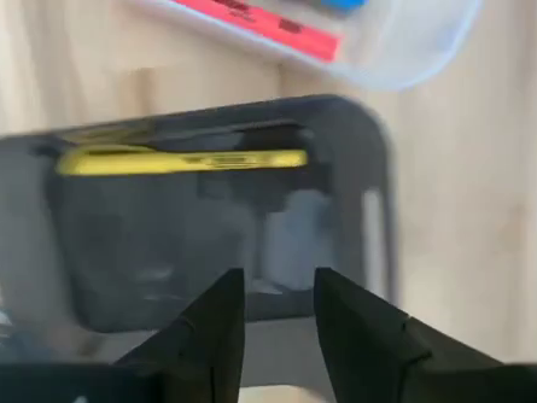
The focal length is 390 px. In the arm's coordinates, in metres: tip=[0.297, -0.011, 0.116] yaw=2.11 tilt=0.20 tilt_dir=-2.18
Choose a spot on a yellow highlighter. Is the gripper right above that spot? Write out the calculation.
Yellow highlighter: pixel (92, 161)
Going straight down, the gripper lands at: (282, 218)
Offset right in the picture ~ -0.106 m
Offset up in the picture ~ 0.035 m
Picture right, in the arm's axes = (cos(yaw), sin(yaw)) = (cos(2.11), sin(2.11)) = (-0.513, 0.858)
Picture up, in the arm's axes = (-sin(yaw), cos(yaw)) = (-0.858, -0.513)
Move = offset right * picture right + offset up * picture up = -0.106 * (-0.513, 0.858) + 0.035 * (-0.858, -0.513) = (0.024, -0.109) m
Target = tip + move = (0.297, -0.011) + (0.024, -0.109) = (0.321, -0.120) m
Length of the move = sqrt(0.024**2 + (-0.109)**2) = 0.112 m
Lined up (within 0.02 m)? 0.112 >= 0.02, so no
